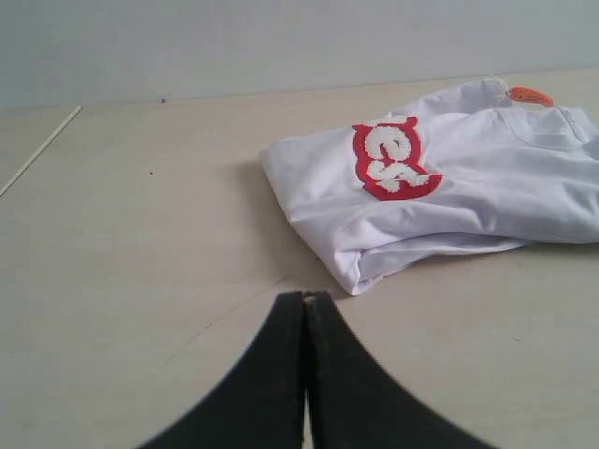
> Pick the nearer of the surface at (290, 186) and the surface at (255, 153).
the surface at (290, 186)
> How far does the surface at (299, 312) lie from the point of view of this shot?
102 mm
> If you stretched a string from the surface at (290, 186) straight to the surface at (160, 296), how long would it be?
151 mm
> Less than 700 mm from the camera: is that where the surface at (160, 296) is? Write 1 for yes and 0 for no.
1
> Need to know if the surface at (404, 107) is further from the camera than the surface at (460, 390). Write 1 for yes and 0 for no.
1
